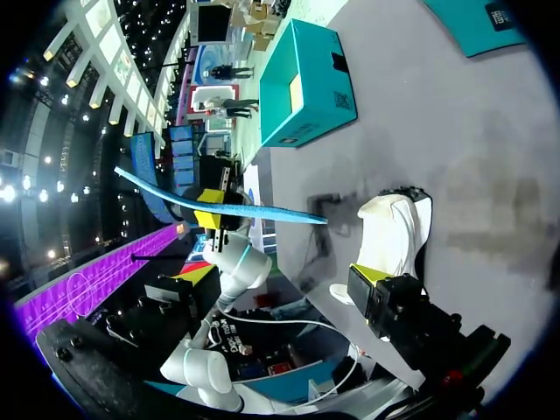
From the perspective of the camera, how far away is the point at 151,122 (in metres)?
6.287

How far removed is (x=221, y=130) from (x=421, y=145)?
319.36 inches

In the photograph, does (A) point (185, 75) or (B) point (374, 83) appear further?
(A) point (185, 75)

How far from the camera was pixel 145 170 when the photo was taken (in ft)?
19.598

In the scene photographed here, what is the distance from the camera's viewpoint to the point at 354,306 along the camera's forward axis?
1.366 feet

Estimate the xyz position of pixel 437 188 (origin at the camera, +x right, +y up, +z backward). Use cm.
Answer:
(23.9, 2.0, -21.4)

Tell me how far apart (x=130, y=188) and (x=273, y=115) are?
805.9 cm

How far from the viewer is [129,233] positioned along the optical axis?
18.588 ft

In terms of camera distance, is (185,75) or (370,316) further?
(185,75)

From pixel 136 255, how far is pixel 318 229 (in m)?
8.577

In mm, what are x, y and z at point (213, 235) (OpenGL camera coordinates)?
(-113, -56, -282)

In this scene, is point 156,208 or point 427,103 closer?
point 427,103

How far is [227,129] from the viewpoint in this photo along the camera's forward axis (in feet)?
23.891

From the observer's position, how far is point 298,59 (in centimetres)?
31.2

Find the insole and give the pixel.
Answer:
(219, 206)

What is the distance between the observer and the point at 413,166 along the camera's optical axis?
0.257 meters

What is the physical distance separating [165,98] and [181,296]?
32.199 ft

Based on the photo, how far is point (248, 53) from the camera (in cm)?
501.4
